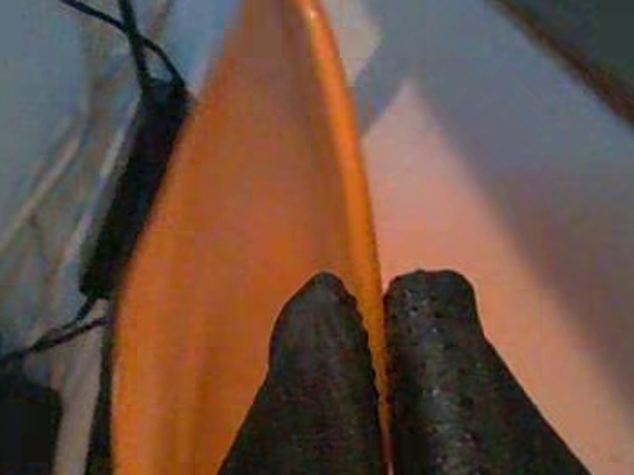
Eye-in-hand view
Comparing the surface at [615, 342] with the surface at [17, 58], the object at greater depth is the surface at [17, 58].
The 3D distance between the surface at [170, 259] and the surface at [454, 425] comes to 19.7 cm.
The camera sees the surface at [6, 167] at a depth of 46.4 cm.
